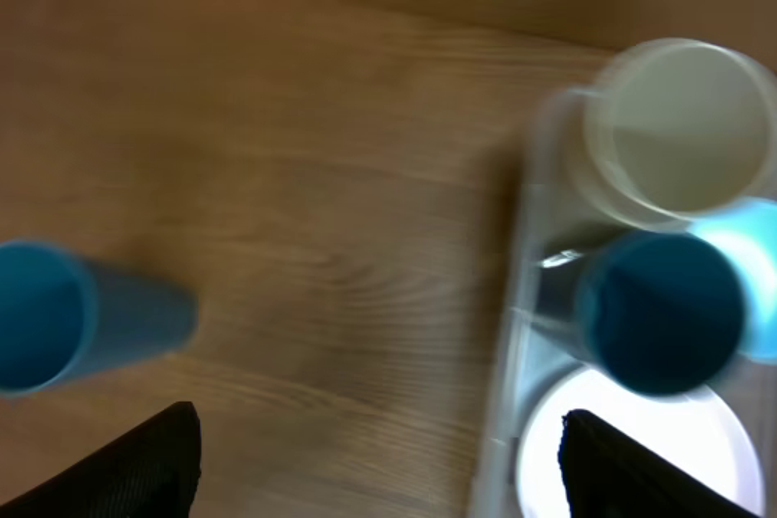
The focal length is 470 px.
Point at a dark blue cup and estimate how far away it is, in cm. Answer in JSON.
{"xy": [55, 318], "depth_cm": 33.6}
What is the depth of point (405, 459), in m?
0.412
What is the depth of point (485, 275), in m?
0.429
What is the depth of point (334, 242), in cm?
43.9
